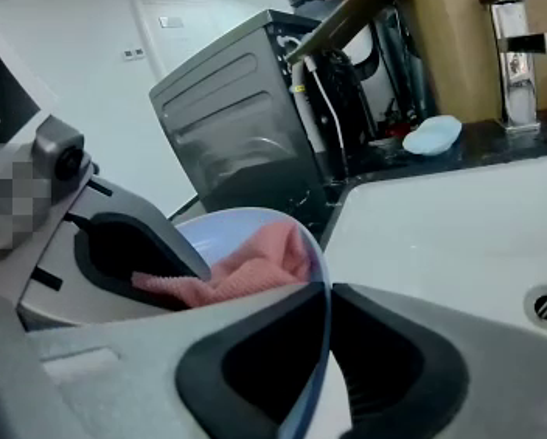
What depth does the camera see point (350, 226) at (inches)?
Close to 8.8 inches.
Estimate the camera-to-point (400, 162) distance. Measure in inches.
Roughly 9.4 inches.
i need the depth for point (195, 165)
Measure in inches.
30.8 inches.
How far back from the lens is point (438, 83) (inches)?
The depth is 10.9 inches.
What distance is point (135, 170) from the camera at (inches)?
Looks like 73.2 inches.
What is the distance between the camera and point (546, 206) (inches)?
Looks like 6.1 inches.
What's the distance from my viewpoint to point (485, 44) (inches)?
Close to 6.2 inches.
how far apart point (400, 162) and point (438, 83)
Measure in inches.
7.8 inches or so.
